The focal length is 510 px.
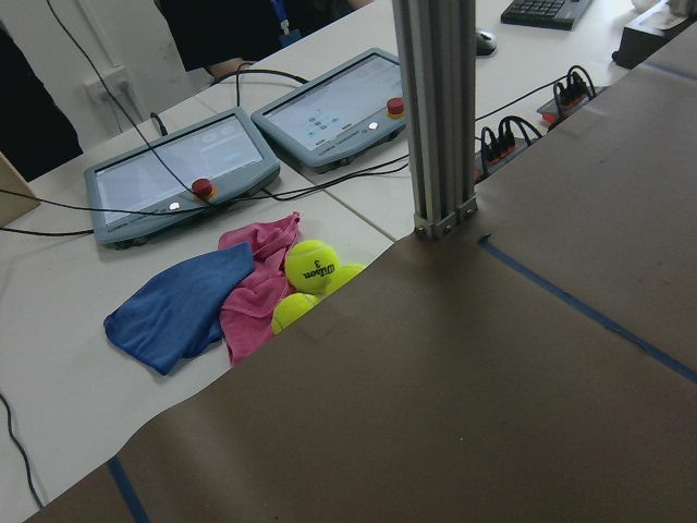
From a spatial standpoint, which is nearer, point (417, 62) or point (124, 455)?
point (417, 62)

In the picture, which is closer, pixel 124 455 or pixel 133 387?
pixel 124 455

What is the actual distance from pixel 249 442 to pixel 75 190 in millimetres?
670

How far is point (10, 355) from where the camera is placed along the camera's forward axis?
0.667m

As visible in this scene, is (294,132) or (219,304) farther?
(294,132)

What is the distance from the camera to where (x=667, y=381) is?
15.70 inches

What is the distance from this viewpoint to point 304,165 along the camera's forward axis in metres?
0.839

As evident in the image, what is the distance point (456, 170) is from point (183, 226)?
18.42 inches

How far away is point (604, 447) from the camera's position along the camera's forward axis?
0.375 metres

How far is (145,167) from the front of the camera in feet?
2.817

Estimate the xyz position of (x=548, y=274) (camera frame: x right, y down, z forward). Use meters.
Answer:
(0.191, 0.009, 0.485)

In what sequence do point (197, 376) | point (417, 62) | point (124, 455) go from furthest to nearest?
point (197, 376)
point (124, 455)
point (417, 62)

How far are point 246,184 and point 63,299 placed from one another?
0.309 metres

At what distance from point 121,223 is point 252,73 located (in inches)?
18.26

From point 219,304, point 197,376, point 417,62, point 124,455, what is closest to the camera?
point 417,62

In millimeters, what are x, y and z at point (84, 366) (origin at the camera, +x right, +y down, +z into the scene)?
(-333, 129, 636)

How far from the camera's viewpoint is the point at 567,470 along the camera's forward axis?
369mm

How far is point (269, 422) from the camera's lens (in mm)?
432

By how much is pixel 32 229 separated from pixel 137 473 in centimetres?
59.1

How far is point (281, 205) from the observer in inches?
30.79

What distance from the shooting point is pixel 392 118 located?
832mm

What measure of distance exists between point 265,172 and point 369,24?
54.1 centimetres

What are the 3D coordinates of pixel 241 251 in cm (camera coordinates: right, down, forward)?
(-14.8, -1.8, 69.4)
